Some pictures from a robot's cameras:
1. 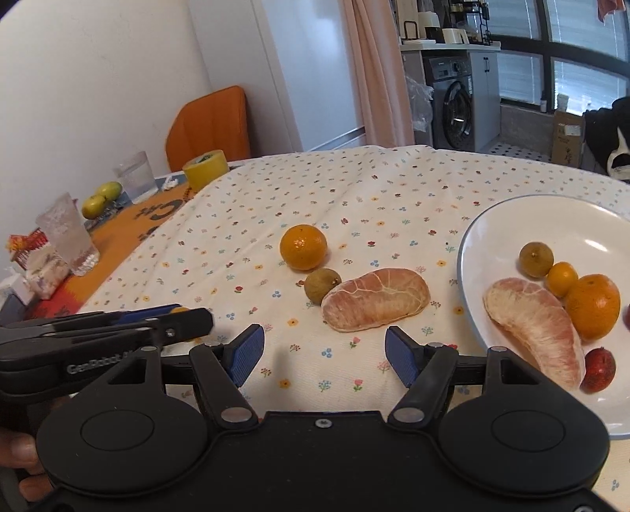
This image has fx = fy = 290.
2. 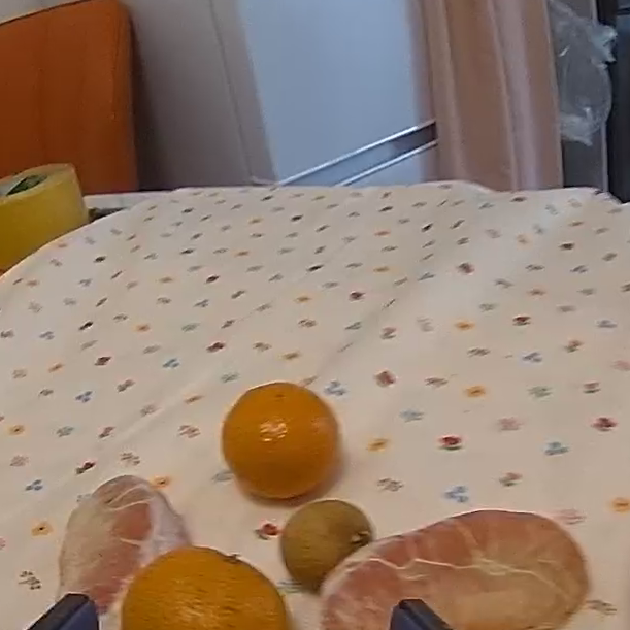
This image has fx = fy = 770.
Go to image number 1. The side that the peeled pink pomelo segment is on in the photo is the right.
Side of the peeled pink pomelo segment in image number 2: left.
